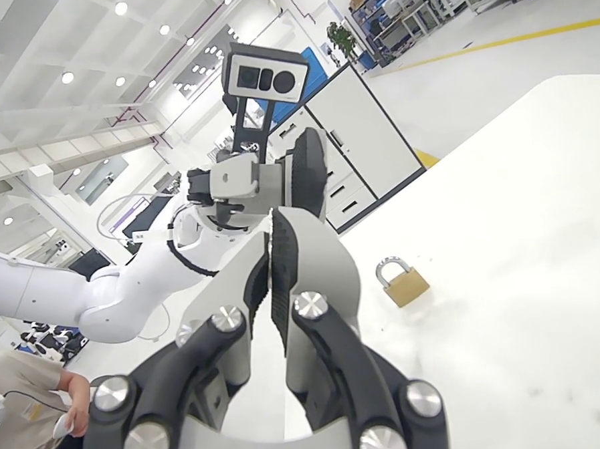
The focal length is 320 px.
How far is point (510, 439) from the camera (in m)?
0.207
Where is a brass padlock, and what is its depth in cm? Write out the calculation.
Location: (409, 284)
Opposite edges: (386, 292), (412, 268)
Apparent span = sqrt((412 - 386)^2 + (292 - 268)^2) = 35 px
True span ≈ 4.2 cm
Distance = focal length * true span / apparent span = 320 * 4.2 / 35 = 38.4 cm
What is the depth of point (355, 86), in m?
2.048
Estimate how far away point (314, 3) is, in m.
5.818
